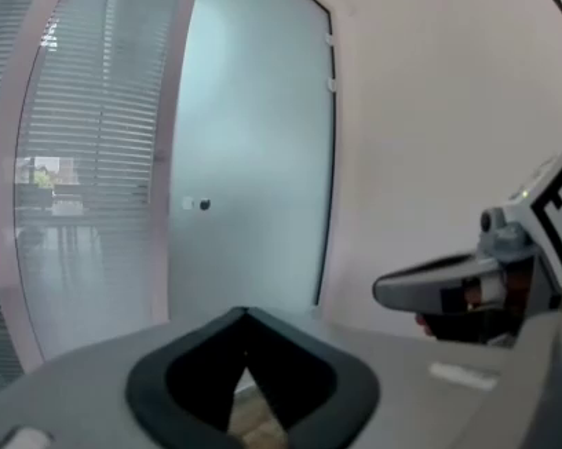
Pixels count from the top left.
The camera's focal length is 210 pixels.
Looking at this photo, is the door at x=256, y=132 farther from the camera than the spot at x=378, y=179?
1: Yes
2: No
2
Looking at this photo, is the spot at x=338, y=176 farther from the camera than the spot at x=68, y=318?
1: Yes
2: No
1
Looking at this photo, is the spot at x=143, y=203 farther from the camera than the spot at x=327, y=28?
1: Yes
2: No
2
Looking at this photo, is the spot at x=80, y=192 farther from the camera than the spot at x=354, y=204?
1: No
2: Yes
1
